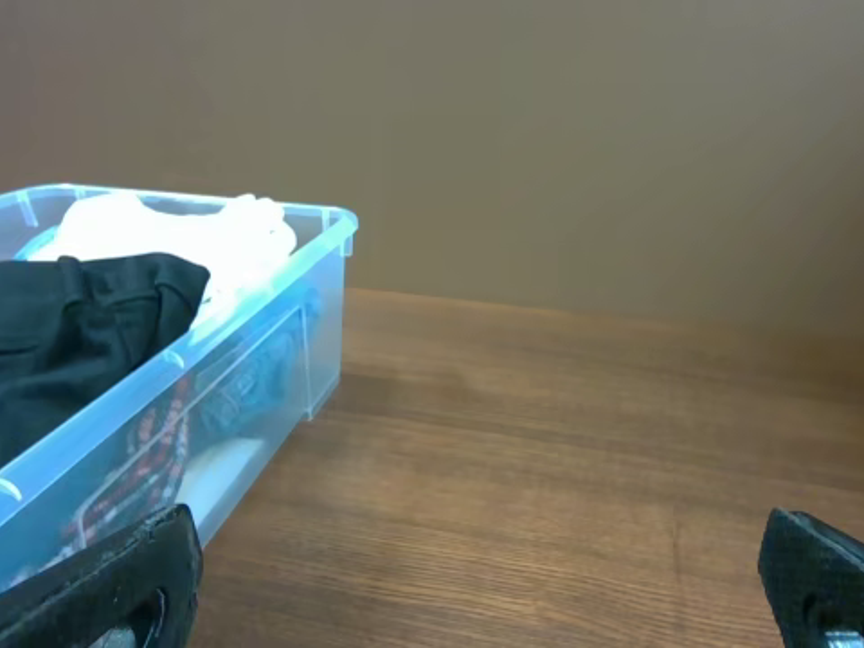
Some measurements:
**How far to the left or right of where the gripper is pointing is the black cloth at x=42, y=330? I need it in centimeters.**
The horizontal offset in the image from the tool tip to the black cloth at x=42, y=330 is 20.0 cm left.

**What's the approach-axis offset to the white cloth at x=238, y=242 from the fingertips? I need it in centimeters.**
Projected onto the approach axis, the distance from the fingertips to the white cloth at x=238, y=242 comes to 31.2 cm.

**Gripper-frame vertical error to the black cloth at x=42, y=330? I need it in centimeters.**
For the arm to point straight at the black cloth at x=42, y=330, its up/down shift in the gripper frame is 3.8 cm down.

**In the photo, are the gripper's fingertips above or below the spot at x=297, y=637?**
The gripper's fingertips appear above the spot at x=297, y=637 in the photo.

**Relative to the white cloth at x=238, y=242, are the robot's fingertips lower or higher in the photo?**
The robot's fingertips are lower in the photo.

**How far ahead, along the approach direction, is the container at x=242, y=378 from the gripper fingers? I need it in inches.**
Along the gripper's pointing direction, the container at x=242, y=378 lies ahead of the fingertips by 8.4 in.

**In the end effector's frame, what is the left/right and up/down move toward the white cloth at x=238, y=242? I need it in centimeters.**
Aligning the claw with the white cloth at x=238, y=242 in the tool frame takes 17.8 cm left and 4.5 cm down.

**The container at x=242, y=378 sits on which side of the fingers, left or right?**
To bring the tool in line with the container at x=242, y=378, nudge it left.

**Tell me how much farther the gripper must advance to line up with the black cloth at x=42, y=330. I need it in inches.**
Moving straight along its axis, the tool tip reaches the level of the black cloth at x=42, y=330 after 6.2 in.

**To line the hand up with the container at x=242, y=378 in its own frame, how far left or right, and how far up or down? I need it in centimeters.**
In the gripper frame, pointing the fingers straight at the container at x=242, y=378 calls for a shift of 14.4 cm left and 9.4 cm down.

